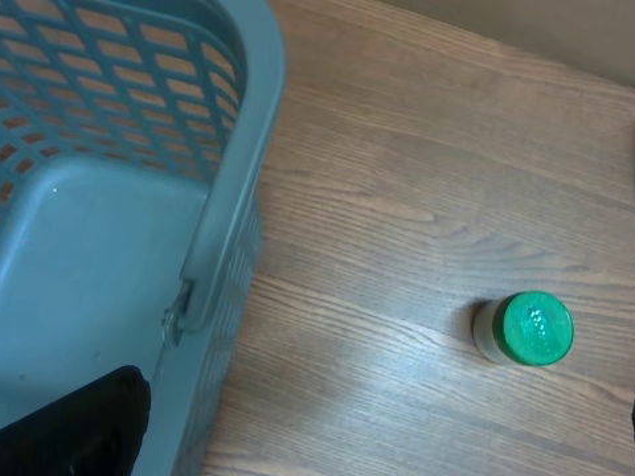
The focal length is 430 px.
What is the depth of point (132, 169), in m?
0.421
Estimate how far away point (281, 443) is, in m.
0.409
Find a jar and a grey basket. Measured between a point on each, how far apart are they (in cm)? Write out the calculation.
Jar: pixel (524, 328), depth ~ 37.3 cm
Grey basket: pixel (118, 93), depth ~ 30.5 cm
Difference in the image plane ~ 36.2 cm
Depth difference = 37.3 - 30.5 = 6.8 cm
Total distance = sqrt(difference in the image plane**2 + depth difference**2) = sqrt(36.2**2 + 6.8**2) = 36.8 cm
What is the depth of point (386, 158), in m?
0.493
